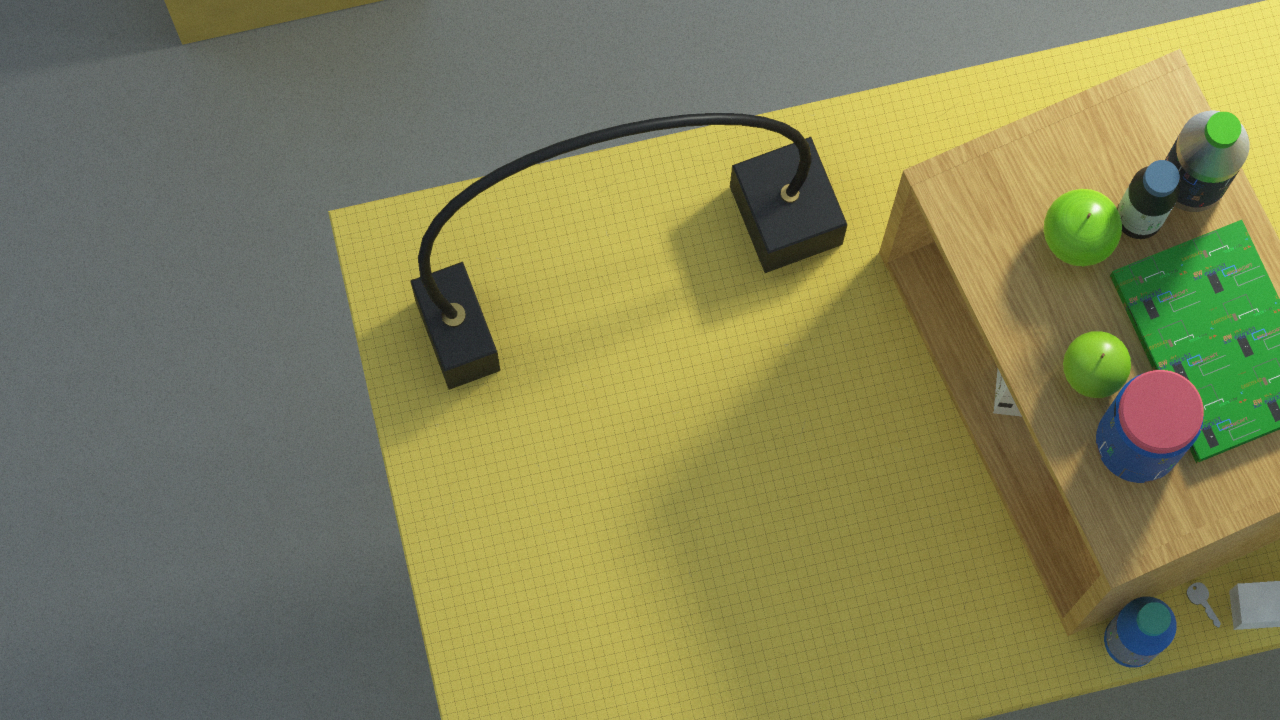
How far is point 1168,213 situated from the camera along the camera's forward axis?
277.6 centimetres

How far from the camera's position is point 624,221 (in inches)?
123.05

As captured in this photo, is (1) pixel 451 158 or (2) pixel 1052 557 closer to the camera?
(2) pixel 1052 557

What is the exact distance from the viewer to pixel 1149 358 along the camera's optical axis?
9.198 ft

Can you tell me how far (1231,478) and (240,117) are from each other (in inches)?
61.46

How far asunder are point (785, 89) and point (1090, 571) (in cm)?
105.8

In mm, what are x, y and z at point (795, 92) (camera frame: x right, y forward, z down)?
(195, 3896, -335)

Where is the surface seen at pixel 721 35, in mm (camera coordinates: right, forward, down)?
(103, 3913, -409)

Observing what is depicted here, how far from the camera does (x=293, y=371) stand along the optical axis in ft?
12.488

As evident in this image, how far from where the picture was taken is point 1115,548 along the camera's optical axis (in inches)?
108.96

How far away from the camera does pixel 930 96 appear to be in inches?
124.37

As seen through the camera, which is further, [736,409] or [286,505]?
[286,505]

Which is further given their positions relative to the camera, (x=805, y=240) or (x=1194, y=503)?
(x=805, y=240)

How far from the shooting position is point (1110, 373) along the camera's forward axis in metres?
2.752

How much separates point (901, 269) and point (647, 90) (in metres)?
0.872

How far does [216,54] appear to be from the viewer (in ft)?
12.806

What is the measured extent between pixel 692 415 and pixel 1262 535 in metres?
0.566

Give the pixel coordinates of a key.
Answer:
[1201,599]

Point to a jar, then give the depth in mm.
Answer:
(1150,426), 2661 mm
